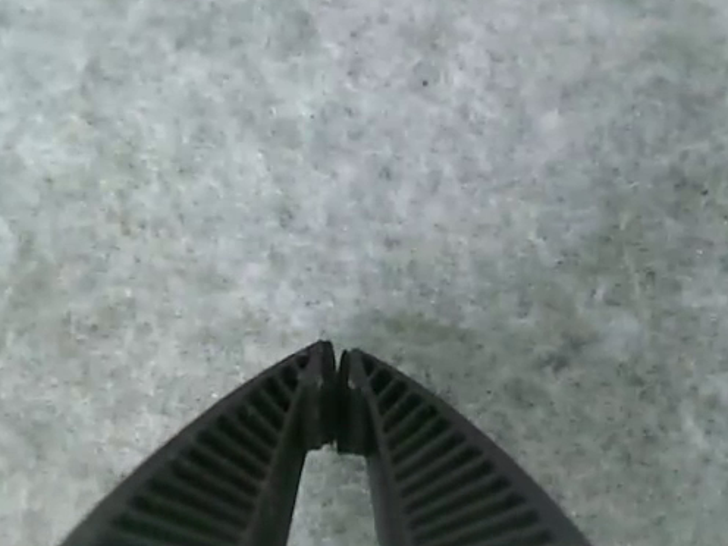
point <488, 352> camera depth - 14.0 centimeters
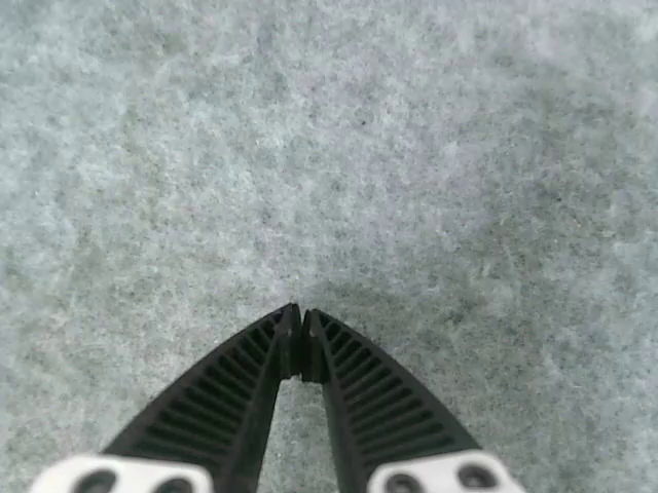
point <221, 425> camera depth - 8.7 centimeters
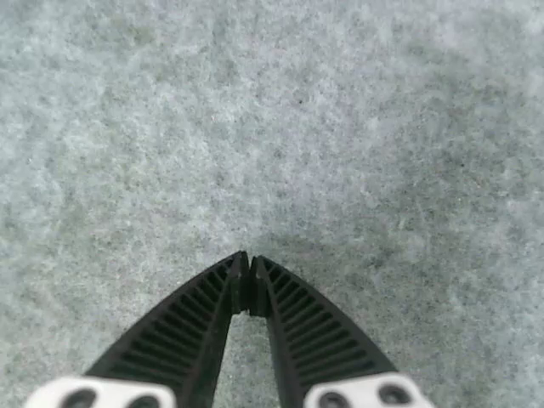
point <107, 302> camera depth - 13.3 centimeters
